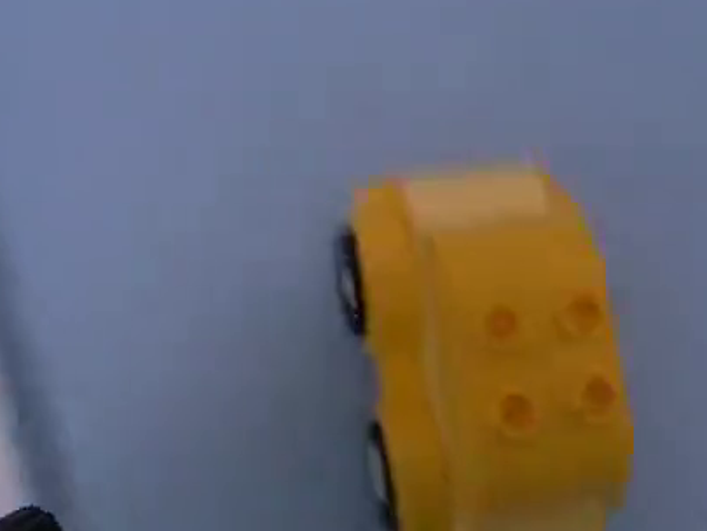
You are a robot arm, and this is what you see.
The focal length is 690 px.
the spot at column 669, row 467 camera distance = 18.4 cm
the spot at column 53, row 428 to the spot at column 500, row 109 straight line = 14.4 cm
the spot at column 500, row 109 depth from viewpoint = 19.2 cm
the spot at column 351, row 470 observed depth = 17.5 cm
